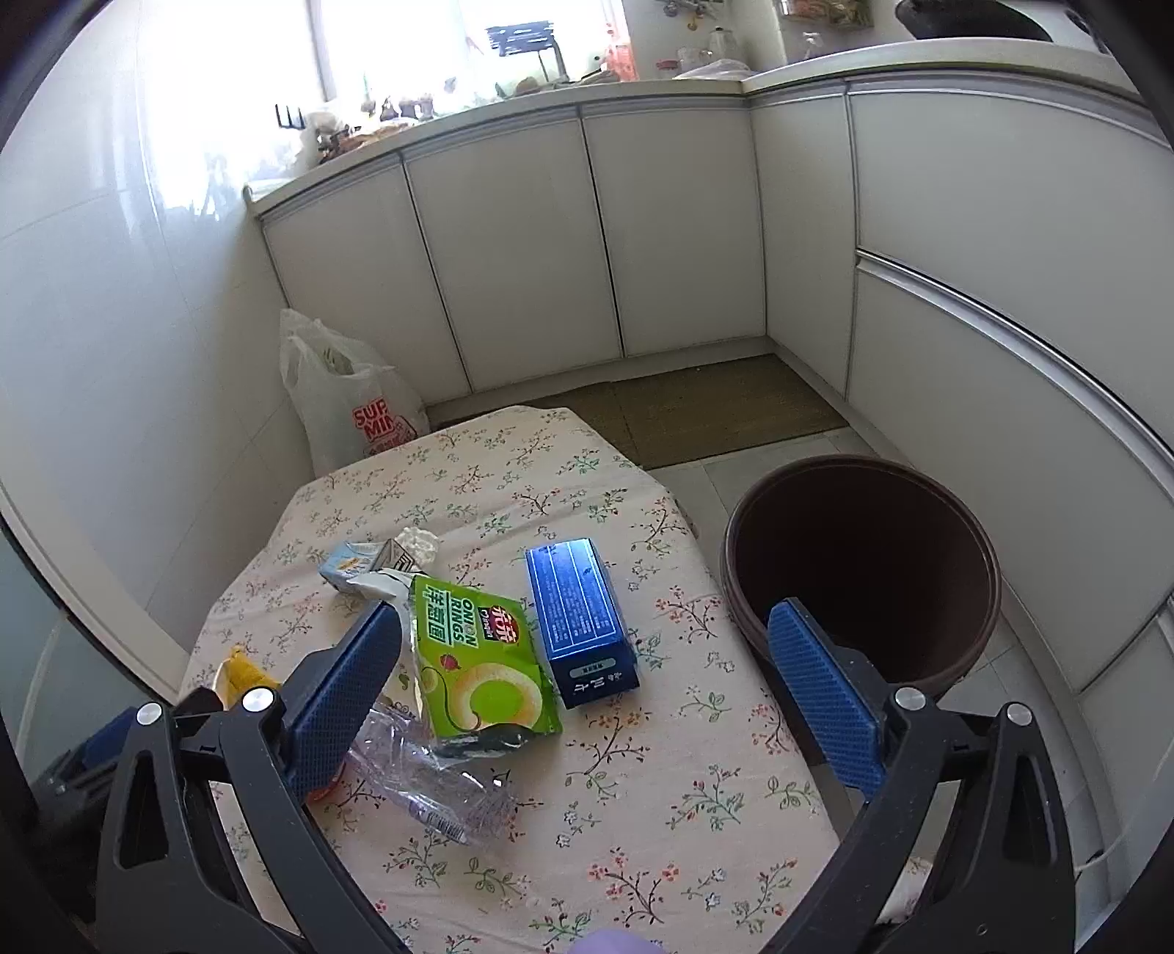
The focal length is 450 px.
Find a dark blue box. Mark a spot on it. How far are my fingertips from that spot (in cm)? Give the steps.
Where the fingertips would meet: pixel (591, 603), depth ≈ 12.9 cm
Dark blue box: pixel (584, 620), depth ≈ 31.4 cm
Ahead = object depth - fingertip depth = 31.4 - 12.9 = 18.5 cm
Right of the fingertips ≈ -0.3 cm
Down from the fingertips ≈ 6.5 cm
Distance = √(ahead² + right² + down²) = √(18.5² + (-0.3)² + 6.5²) = 19.6 cm
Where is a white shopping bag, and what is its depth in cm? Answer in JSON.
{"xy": [352, 404], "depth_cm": 88.9}
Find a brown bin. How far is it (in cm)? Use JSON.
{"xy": [866, 566], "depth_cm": 45.1}
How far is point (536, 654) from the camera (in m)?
0.324
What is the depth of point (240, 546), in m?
0.654
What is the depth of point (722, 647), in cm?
31.2
